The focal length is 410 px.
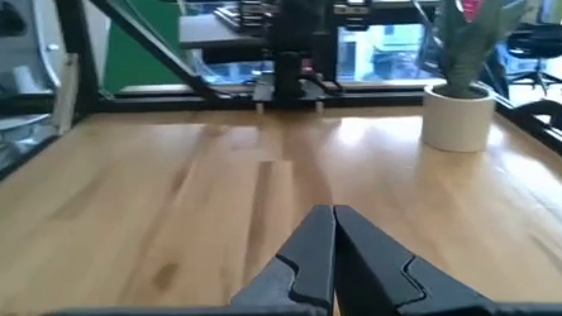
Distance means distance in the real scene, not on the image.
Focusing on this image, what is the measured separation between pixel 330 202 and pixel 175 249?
0.167 meters

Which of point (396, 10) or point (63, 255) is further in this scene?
point (396, 10)

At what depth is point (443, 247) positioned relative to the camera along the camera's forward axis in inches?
14.35

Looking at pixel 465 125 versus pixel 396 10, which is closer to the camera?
pixel 465 125

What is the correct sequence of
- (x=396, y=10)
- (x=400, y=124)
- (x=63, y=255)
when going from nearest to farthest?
(x=63, y=255) → (x=400, y=124) → (x=396, y=10)

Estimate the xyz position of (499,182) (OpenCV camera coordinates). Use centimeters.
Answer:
(25.5, 2.9, 47.0)

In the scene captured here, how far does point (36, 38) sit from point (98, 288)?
219.9 centimetres

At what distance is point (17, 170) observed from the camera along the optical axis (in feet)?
1.788

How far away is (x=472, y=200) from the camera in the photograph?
0.434 meters

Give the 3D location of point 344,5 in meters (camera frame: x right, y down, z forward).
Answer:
(0.091, -0.217, 0.577)

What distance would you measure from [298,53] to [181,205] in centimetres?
37.4

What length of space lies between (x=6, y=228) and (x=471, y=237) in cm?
45.4

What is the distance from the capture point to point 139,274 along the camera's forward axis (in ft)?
1.147

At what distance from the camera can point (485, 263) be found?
1.122 feet

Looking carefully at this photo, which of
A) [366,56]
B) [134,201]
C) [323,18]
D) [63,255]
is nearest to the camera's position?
[63,255]

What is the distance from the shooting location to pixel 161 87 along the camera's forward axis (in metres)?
0.810

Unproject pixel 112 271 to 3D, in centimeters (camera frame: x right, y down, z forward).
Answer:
(-14.3, 9.6, 35.6)

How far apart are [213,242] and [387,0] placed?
896mm

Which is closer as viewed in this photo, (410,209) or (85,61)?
(410,209)

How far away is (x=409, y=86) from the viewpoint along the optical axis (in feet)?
2.573

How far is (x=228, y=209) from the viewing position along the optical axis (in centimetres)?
44.1

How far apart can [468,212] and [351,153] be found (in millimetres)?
183

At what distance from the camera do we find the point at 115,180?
0.509 metres
